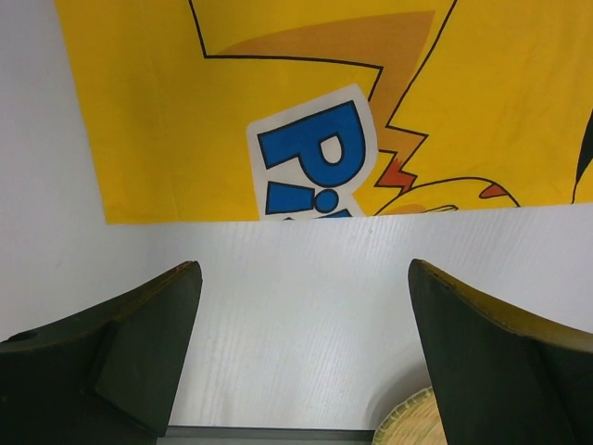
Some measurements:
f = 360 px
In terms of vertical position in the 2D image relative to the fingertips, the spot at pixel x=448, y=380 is further down.
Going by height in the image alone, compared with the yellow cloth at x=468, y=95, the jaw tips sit lower.
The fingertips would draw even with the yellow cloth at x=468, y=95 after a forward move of 5 inches.
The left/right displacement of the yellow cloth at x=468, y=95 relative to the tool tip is 4 inches right.
